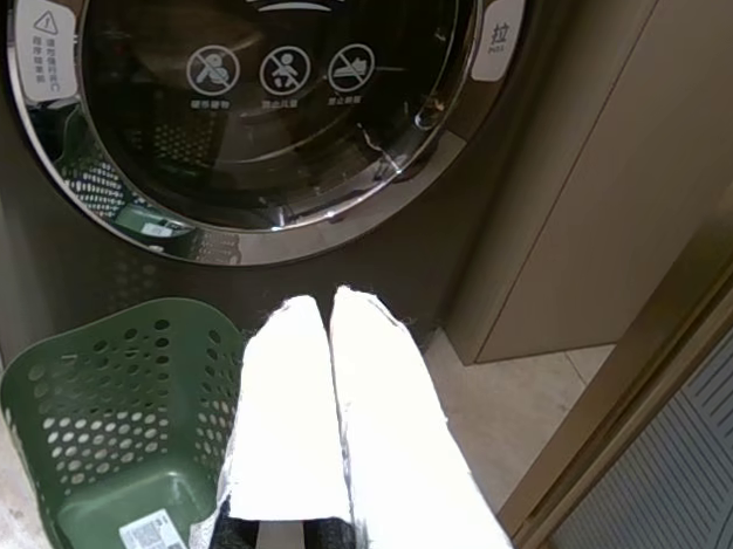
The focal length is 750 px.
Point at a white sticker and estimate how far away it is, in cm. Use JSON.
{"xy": [45, 20], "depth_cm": 65.6}
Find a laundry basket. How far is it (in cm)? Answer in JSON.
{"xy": [117, 391], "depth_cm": 93.9}
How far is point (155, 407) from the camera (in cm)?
99.4
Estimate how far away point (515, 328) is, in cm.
115.7
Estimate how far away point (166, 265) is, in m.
0.914
